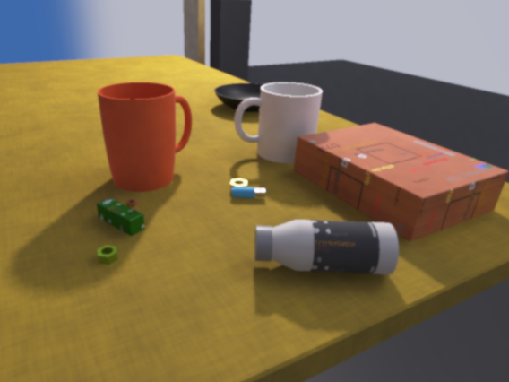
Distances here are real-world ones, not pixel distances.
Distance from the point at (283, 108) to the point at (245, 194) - 0.14 metres
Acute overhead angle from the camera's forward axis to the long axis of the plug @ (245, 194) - 85 deg
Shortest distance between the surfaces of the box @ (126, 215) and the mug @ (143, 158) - 0.05 metres
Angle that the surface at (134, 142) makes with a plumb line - 2 deg
